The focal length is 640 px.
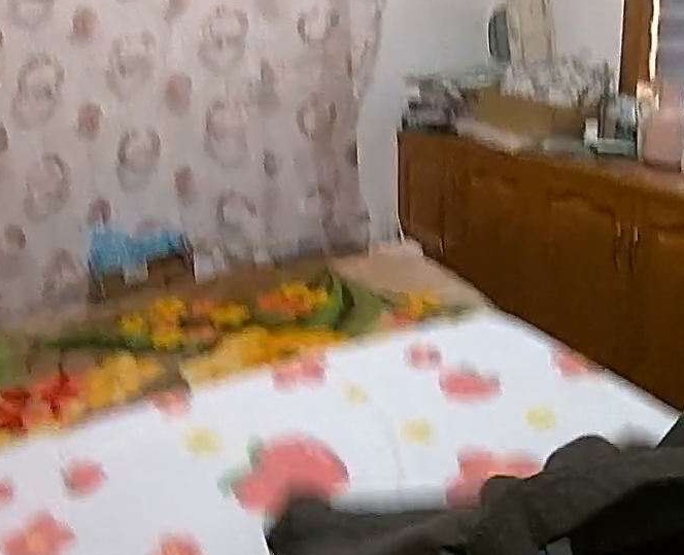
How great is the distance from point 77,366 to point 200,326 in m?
0.257

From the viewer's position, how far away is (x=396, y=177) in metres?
2.340

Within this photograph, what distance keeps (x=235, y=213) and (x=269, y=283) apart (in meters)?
0.717

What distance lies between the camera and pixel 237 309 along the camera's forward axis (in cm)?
132.2

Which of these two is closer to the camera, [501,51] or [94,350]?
[94,350]

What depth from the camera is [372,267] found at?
4.971ft

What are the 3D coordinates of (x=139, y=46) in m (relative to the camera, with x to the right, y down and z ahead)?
(-0.653, -0.721, 1.826)

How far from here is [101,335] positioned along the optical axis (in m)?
1.254

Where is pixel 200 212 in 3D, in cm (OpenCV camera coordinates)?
(-46.6, -21.9, 204.9)

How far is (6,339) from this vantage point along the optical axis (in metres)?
1.274

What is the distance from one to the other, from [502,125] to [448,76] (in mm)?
357

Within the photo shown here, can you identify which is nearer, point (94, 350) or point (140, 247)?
point (94, 350)

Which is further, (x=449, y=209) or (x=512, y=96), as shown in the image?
(x=449, y=209)

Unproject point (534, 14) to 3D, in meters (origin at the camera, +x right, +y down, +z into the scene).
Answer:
(0.591, -0.918, 1.982)

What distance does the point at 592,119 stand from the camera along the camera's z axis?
1.775 meters

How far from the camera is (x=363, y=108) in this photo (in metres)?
2.210

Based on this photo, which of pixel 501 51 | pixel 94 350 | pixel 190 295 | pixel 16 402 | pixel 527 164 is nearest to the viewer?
pixel 16 402

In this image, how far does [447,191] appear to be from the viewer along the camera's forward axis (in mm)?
2088

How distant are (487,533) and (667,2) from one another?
202.2cm

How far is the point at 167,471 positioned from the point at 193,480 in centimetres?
2.4

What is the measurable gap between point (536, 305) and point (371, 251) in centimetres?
52.4

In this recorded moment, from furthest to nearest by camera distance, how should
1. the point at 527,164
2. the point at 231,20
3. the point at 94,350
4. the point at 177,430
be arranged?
the point at 231,20 > the point at 527,164 > the point at 94,350 > the point at 177,430

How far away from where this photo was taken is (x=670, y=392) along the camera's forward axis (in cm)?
137.1
